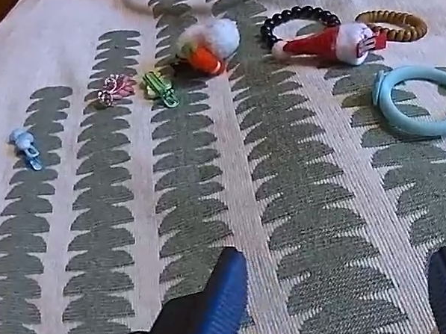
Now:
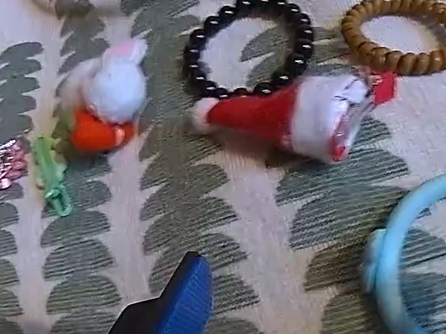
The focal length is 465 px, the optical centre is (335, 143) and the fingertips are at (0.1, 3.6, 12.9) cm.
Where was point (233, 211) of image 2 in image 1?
[299, 84]
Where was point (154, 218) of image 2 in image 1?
[243, 99]
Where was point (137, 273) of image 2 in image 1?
[232, 123]
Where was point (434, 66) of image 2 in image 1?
[407, 36]
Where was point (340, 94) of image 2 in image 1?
[361, 29]
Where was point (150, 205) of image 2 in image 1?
[240, 95]
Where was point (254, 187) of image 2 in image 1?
[311, 74]
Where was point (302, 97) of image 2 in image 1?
[341, 30]
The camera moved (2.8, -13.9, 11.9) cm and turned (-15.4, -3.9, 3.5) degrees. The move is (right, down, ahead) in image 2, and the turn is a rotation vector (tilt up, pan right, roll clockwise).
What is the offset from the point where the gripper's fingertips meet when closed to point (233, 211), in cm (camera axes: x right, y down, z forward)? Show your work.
Match in image 1: (299, 84)
Lens distortion: small
Corrected for the turn = (299, 84) rotated by (15.4, 3.9, -3.5) degrees = (322, -49)
Shift in y = -49 - 211 = -260 px
Pixels from centre = -49 - 143 = -192 px
Depth = (focal length * move down - pixels from centre * move ahead) / shift = (465 * (-13.9) - (-192) * 11.9) / (-260) = (-6463.5 - (-2284.8)) / (-260) = -4178.7 / (-260) = 16.1 cm
Right of the camera = (x - centre x) * depth / focal length = (233 - 335) * 16.1 / 465 = -3.5 cm
Down from the camera = (y - centre y) * depth / focal length = (211 - 143) * 16.1 / 465 = 2.4 cm
From the fingertips = (right, down, depth) - fingertips = (-3.5, 2.4, 16.1) - (0.1, 3.6, 12.9) = (-3.6, -1.2, 3.2) cm
Between the fingers? no
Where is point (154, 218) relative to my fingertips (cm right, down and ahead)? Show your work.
Match in image 1: (243, 99)
Lens distortion: noticeable, but triangulation still works here
Corrected for the turn = (243, 99) rotated by (15.4, 3.9, -3.5) degrees = (264, -27)
Shift in y = -27 - 218 = -245 px
Pixels from centre = -27 - 143 = -170 px
Depth = (focal length * move down - pixels from centre * move ahead) / shift = (465 * (-13.9) - (-170) * 11.9) / (-245) = (-6463.5 - (-2023)) / (-245) = -4440.5 / (-245) = 18.1 cm
Right of the camera: about -7.5 cm
Down from the camera: about 3.1 cm
From the fingertips = (right, down, depth) - fingertips = (-7.5, 3.1, 18.1) - (0.1, 3.6, 12.9) = (-7.6, -0.5, 5.2) cm
Between the fingers? no
